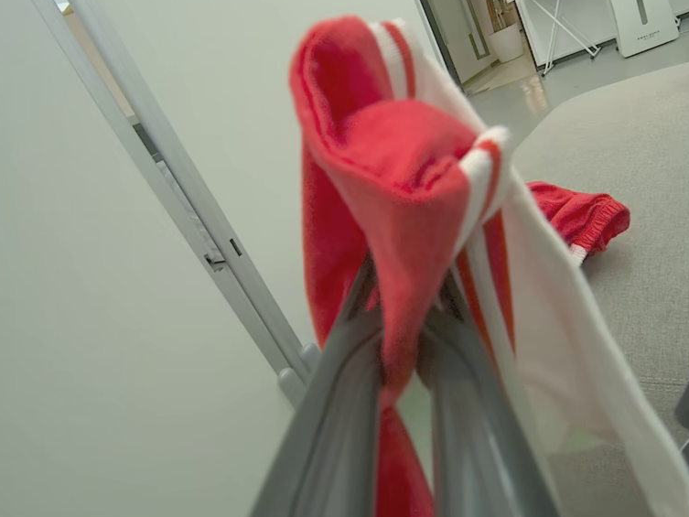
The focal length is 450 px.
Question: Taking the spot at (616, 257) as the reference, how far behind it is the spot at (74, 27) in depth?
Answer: 20.7 centimeters

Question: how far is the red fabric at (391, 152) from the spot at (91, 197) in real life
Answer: 72.4 centimeters

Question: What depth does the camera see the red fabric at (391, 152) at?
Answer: 6.7 centimeters

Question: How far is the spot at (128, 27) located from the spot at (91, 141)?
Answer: 20.4 centimeters

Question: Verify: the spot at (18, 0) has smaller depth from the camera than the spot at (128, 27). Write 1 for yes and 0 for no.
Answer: 1

